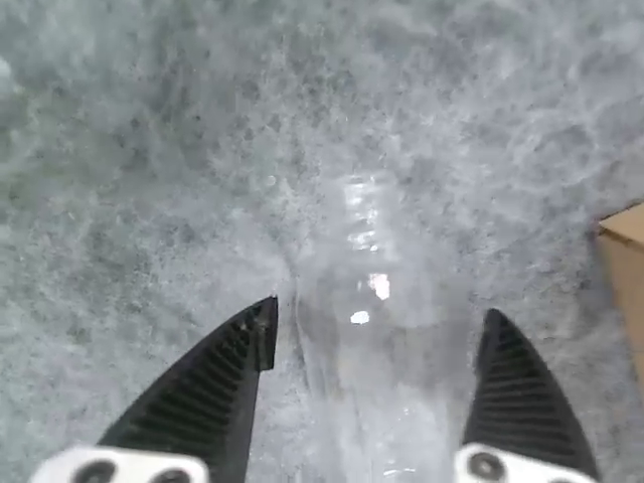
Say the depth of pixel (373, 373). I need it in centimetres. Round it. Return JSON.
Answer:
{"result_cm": 15}
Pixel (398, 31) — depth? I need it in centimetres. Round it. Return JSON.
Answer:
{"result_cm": 11}
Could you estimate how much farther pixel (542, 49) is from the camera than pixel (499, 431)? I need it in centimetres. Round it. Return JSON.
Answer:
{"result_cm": 3}
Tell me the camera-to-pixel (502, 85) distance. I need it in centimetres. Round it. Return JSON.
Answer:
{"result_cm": 12}
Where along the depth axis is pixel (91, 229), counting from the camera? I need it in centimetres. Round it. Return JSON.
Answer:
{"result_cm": 12}
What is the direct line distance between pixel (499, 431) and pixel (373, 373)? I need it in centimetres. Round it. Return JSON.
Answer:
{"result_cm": 6}
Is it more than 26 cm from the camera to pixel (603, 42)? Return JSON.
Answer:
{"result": false}
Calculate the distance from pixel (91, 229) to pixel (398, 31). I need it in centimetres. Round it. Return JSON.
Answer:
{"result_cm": 10}
